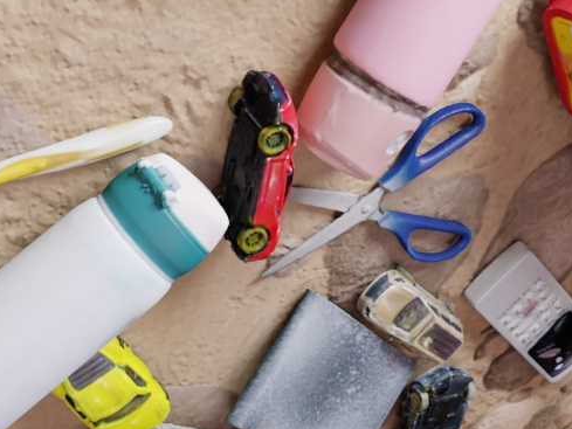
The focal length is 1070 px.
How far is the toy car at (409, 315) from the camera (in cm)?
71.8
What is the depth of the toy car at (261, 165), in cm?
57.6
